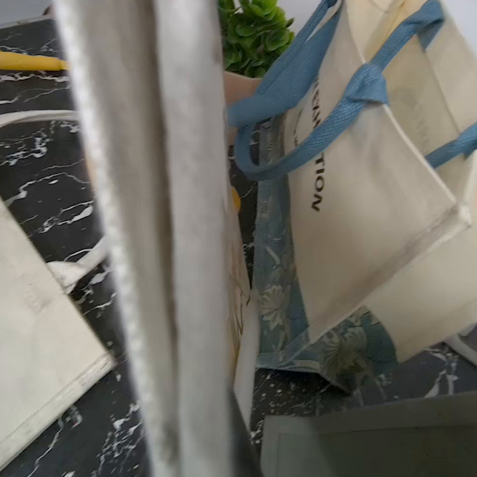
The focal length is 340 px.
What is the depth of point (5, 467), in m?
0.24
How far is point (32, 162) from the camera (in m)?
0.40
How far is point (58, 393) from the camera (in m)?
0.27
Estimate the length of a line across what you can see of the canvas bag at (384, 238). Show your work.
Physical size ≈ 25.7 cm
Edges: (278, 60), (444, 337)
Size in pixels = sqrt((444 - 278)^2 + (337 - 60)^2) = 323 px
